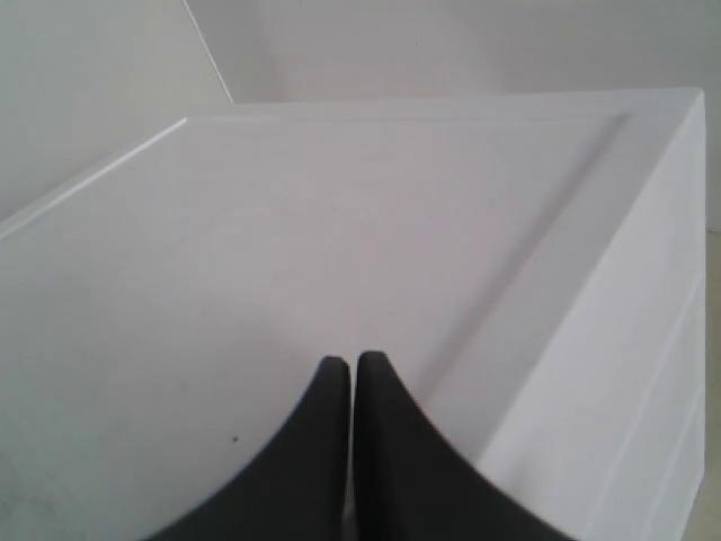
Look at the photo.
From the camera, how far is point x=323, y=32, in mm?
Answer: In camera coordinates, point x=323, y=32 has a depth of 698 millimeters.
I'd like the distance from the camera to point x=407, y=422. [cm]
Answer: The camera sees point x=407, y=422 at a depth of 8.8 centimeters.
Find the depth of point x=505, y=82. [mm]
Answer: Measured from the camera, point x=505, y=82 is 548 millimeters away.
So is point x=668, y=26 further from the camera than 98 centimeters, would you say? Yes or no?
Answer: No
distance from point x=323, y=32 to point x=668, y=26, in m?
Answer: distance from point x=323, y=32 to point x=668, y=26 is roughly 0.408 meters
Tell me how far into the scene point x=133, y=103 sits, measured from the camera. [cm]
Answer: The camera sees point x=133, y=103 at a depth of 79.0 centimeters.
